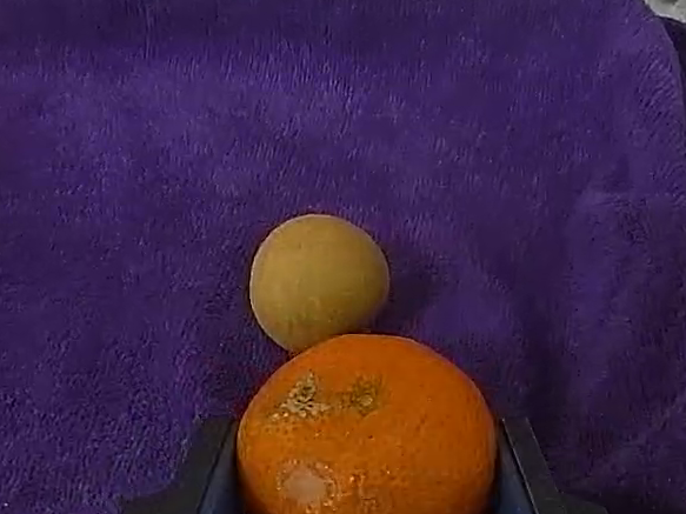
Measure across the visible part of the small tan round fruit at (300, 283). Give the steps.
Real size ≈ 2.7 cm
Endpoints: (249, 303), (383, 253)
Apparent size = √((383 − 249)² + (303 − 253)²) = 143 px
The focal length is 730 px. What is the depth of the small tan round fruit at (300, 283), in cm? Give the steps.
Distance = focal length × real size / apparent size = 730 × 2.7 / 143 = 13.8 cm
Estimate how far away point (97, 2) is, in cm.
19.7
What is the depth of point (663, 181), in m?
0.13
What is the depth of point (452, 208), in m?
0.17
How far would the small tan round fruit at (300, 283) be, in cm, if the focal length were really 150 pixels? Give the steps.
Distance = focal length × real size / apparent size = 150 × 2.7 / 143 = 2.8 cm
